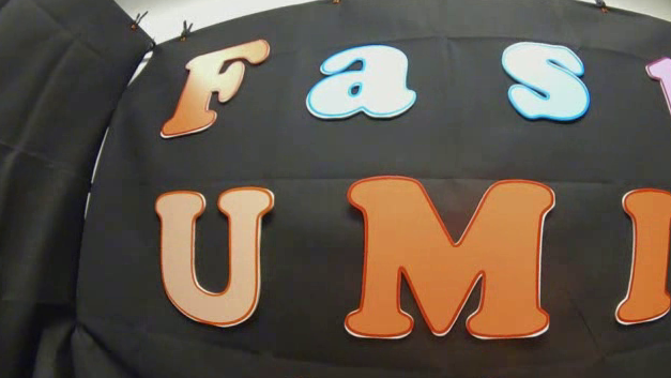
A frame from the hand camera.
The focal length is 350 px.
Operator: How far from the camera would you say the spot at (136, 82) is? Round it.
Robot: ~101 cm
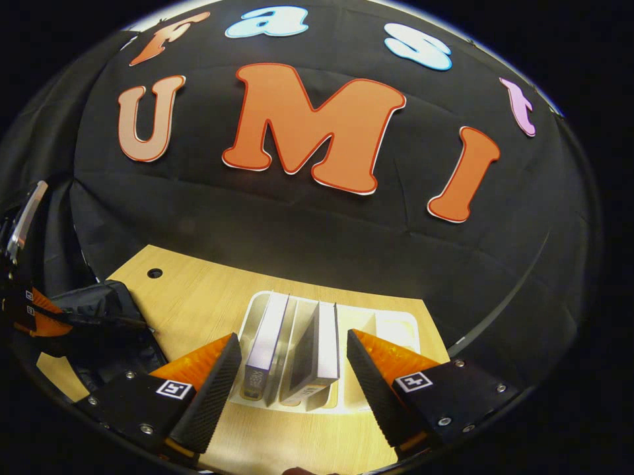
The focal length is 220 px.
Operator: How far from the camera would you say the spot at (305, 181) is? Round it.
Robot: ~47 cm
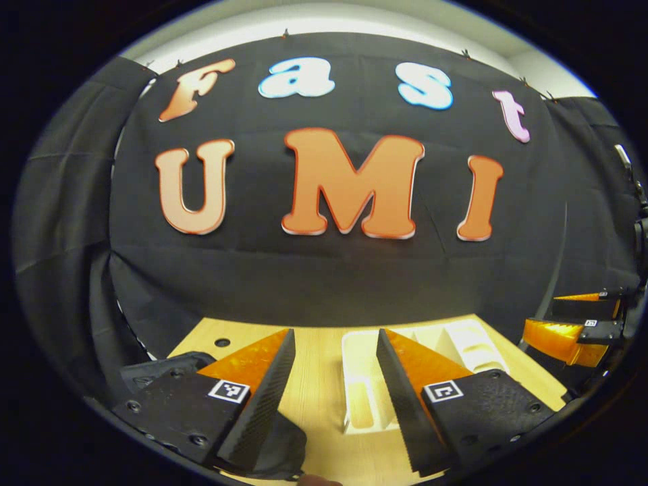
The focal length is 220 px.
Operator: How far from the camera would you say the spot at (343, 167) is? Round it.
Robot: ~53 cm
